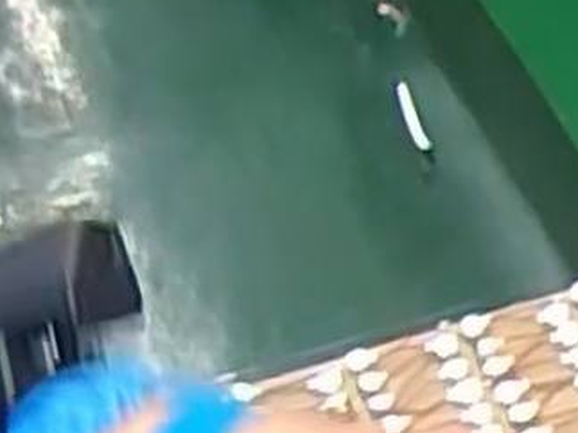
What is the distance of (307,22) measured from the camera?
777mm

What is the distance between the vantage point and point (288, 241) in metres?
0.711

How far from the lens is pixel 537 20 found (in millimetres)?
1509

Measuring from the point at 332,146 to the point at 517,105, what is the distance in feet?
0.326

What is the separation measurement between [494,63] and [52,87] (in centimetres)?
24.0

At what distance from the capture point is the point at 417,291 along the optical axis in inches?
27.30

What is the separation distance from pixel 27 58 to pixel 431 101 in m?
0.224

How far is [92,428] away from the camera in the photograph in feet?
1.074

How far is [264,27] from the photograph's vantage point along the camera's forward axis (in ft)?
2.570

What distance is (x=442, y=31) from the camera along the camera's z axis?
76.5 centimetres

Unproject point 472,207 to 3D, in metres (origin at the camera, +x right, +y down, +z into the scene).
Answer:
(0.093, -0.005, 0.684)

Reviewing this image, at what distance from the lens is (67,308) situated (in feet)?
1.167

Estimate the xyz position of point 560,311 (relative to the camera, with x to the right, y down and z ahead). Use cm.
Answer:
(11.5, 4.0, 57.4)

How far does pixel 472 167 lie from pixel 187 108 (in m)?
0.162

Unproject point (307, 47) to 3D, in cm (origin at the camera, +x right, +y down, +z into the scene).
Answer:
(1.1, -9.4, 75.7)

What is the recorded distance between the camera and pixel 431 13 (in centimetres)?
77.7

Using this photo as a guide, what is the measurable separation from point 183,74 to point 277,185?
0.287 ft

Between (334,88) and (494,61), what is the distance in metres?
0.088
